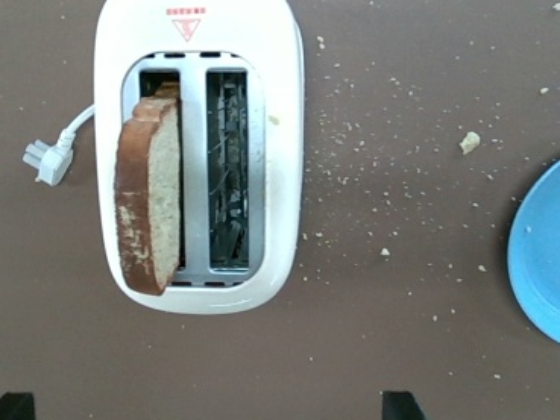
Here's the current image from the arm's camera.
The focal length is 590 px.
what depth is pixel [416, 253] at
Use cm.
54.5 centimetres
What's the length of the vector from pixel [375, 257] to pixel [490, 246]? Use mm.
103 millimetres
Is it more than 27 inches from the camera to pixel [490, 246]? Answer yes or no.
no
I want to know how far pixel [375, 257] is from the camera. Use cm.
54.6 centimetres
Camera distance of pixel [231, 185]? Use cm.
38.3 centimetres
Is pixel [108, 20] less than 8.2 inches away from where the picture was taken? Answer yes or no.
no
